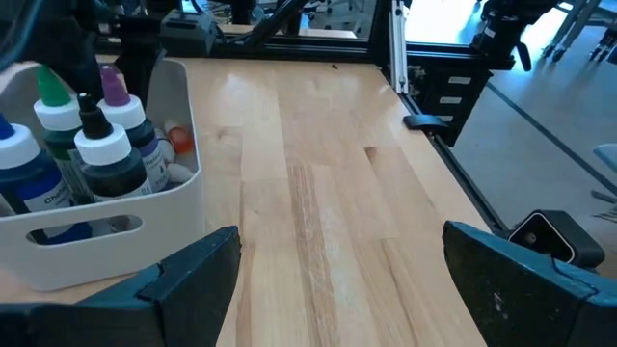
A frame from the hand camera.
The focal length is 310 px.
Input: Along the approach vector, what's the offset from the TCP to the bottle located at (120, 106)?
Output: About 12.3 centimetres along the axis.
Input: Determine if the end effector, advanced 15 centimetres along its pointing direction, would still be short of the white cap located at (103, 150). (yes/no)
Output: No.
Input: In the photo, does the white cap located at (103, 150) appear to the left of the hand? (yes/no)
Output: Yes.
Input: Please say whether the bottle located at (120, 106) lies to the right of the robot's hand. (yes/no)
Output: No.
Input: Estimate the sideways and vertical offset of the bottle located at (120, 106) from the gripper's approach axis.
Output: The gripper should go 14.3 centimetres to the left and 2.8 centimetres up.
